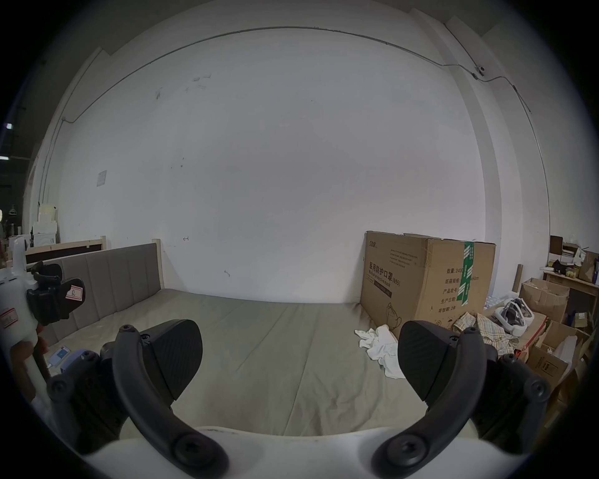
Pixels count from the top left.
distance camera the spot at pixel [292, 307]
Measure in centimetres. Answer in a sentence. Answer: Seen from the camera, the spot at pixel [292, 307] lies at a depth of 106.2 cm.
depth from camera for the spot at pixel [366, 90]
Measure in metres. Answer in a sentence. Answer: The spot at pixel [366, 90] is at a depth of 1.033 m.
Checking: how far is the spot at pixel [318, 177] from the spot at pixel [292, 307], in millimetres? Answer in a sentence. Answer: The segment joining the spot at pixel [318, 177] and the spot at pixel [292, 307] has a length of 845 mm.
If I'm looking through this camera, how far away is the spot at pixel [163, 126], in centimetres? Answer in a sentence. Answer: Measured from the camera, the spot at pixel [163, 126] is 103.4 cm away.
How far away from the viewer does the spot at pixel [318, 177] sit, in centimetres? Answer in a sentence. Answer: The spot at pixel [318, 177] has a depth from the camera of 110.1 cm.
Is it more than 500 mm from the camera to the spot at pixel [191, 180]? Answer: Yes
